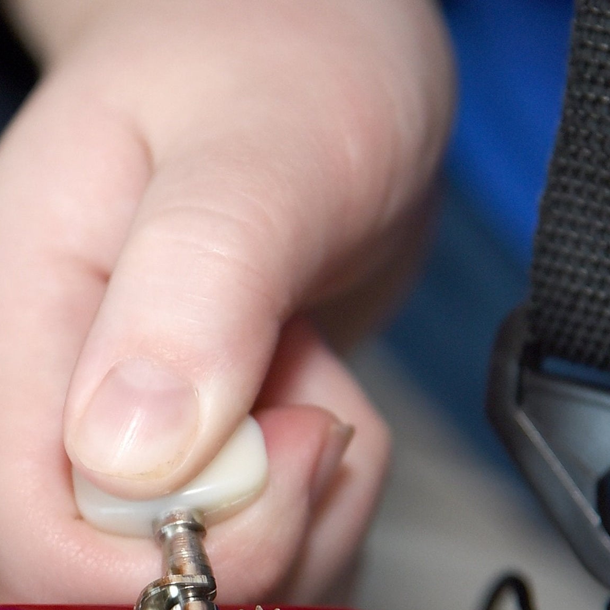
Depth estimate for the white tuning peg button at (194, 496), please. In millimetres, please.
211

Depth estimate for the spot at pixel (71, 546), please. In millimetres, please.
217

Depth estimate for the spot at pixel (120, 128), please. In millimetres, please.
245

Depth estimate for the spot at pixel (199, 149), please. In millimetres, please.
231

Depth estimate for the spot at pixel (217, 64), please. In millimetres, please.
243

